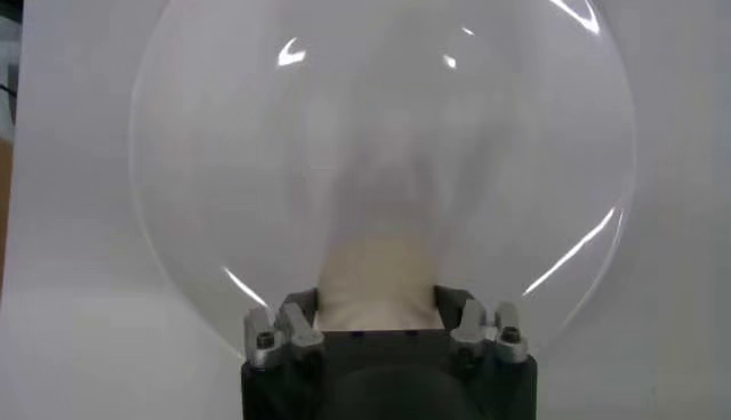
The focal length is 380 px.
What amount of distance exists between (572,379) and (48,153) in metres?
0.392

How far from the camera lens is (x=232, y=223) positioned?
245 millimetres

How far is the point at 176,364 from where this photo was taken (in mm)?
250

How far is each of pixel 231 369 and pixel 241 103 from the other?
6.99 inches

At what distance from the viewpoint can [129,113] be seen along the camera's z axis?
25.6 centimetres

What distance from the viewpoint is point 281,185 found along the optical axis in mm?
252

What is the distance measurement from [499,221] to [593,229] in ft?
0.204

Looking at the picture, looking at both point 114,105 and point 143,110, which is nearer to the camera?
point 143,110

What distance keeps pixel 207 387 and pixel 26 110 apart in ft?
0.735

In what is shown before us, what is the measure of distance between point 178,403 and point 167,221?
0.402ft

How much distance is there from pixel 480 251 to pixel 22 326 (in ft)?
1.014

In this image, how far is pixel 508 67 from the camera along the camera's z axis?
25.7 cm

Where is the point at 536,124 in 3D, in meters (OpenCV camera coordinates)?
(0.115, -0.063, 0.256)

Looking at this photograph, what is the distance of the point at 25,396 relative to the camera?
0.245 m

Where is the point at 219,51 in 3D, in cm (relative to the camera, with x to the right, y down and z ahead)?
(-9.6, -10.7, 24.2)

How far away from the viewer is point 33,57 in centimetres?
25.5

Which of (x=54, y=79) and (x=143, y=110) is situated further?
(x=54, y=79)

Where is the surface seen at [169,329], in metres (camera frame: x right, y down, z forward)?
(-0.133, 0.075, 0.251)

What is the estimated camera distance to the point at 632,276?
263 millimetres

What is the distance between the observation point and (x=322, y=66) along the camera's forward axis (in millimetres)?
255

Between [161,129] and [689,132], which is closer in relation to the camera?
[161,129]
